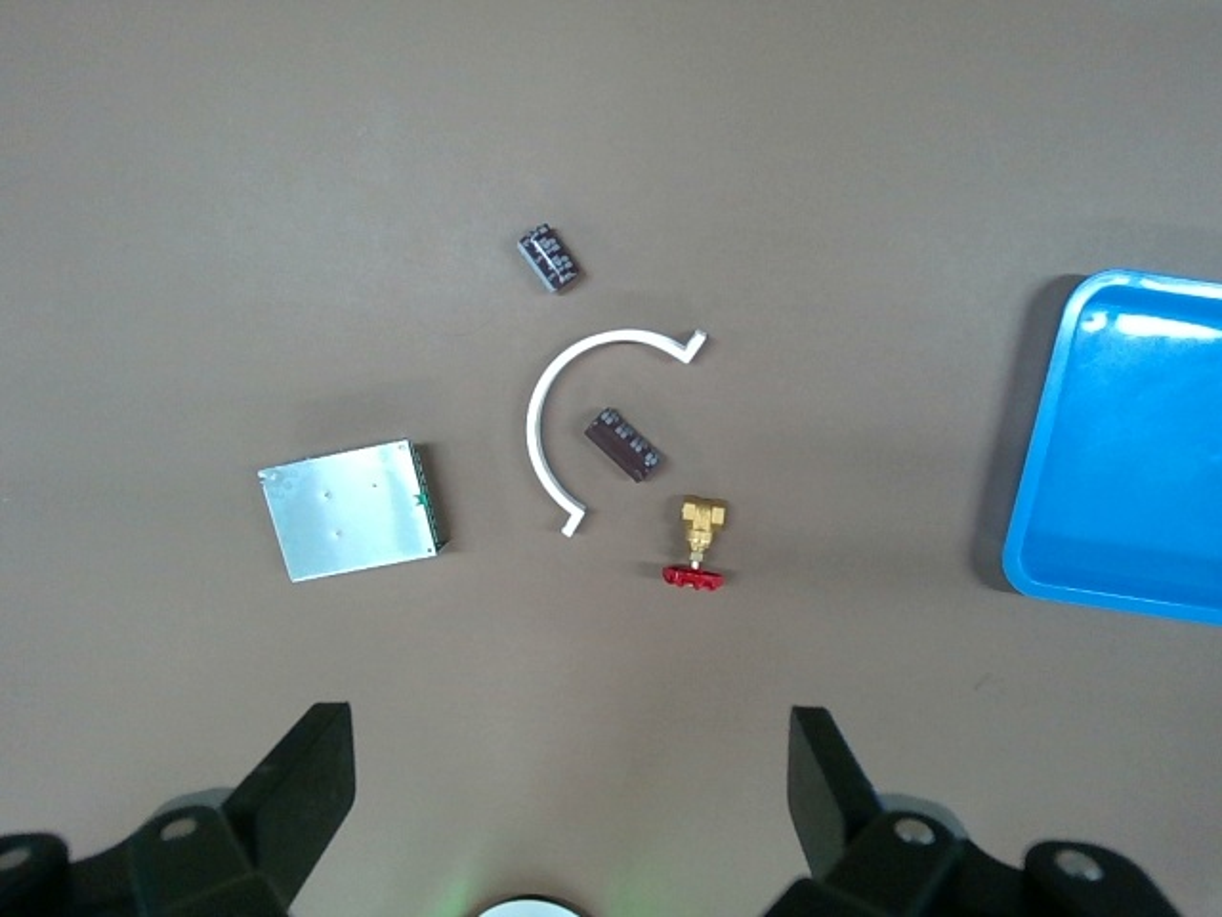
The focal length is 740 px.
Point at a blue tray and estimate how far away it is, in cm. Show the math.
Position in the image: (1032, 478)
Opposite edges: (1108, 608), (1156, 275)
Span in the image = √((1156 - 1108)² + (608 - 275)²) = 336 px
Actual span ≈ 26.3 cm
Distance from the camera = focal length × actual span / span in the image = 740 × 26.3 / 336 = 57.9 cm
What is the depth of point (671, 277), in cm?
59.7
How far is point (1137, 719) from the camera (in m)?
0.65
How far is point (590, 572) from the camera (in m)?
0.64
